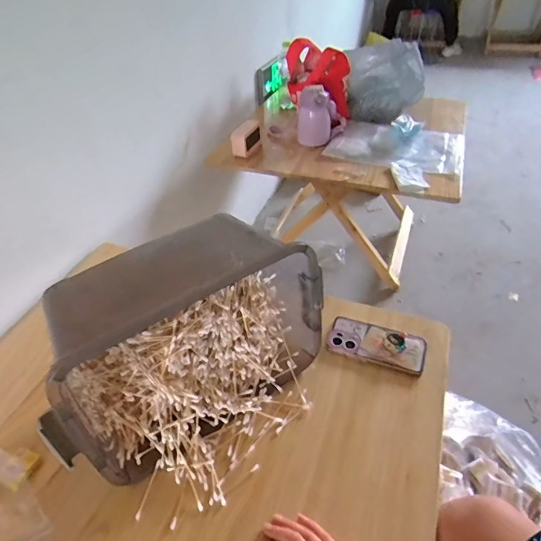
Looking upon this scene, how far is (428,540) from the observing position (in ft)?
1.652

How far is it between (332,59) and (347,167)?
406mm

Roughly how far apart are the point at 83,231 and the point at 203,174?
447mm

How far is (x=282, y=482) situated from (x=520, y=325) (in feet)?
4.285

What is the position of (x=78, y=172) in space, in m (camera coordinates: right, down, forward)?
(-0.489, -0.250, 1.029)

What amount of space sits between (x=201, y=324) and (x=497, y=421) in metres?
0.908

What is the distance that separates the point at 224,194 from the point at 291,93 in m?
0.497

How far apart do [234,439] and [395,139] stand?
3.681 feet

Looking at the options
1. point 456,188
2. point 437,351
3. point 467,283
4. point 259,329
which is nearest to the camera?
point 259,329

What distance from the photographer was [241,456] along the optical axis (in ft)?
1.897

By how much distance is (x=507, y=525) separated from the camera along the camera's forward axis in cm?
47.2

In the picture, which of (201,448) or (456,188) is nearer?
(201,448)

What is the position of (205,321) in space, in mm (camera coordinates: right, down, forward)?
(-97, 76, 601)

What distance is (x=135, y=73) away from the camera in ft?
3.852

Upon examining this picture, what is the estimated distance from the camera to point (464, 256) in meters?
1.827

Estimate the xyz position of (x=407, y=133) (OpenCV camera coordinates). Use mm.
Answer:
(472, -472, 1394)

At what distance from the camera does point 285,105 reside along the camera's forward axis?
1623 mm

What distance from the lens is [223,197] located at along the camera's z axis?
1374mm

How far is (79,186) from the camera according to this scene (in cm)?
101.0

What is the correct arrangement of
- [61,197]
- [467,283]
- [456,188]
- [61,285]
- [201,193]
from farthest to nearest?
[467,283] → [201,193] → [456,188] → [61,197] → [61,285]

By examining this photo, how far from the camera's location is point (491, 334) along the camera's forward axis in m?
1.482

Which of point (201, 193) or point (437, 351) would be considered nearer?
point (437, 351)
